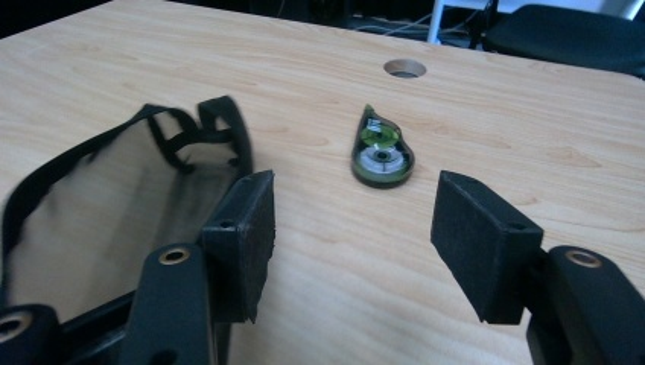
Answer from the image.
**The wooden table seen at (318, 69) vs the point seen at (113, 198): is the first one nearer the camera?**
nope

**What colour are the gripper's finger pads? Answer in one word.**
Black

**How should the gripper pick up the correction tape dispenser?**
Close the jaws gently on both sides of its casing and lift it straight up.

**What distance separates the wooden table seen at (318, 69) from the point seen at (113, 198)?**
~25.6cm

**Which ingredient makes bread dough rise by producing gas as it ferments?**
Yeast

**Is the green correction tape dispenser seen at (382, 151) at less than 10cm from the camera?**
nope

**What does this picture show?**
A robot gripper's two dark jaws reach over a light wooden table holding a correction tape dispenser and a black-edged pouch or bag.

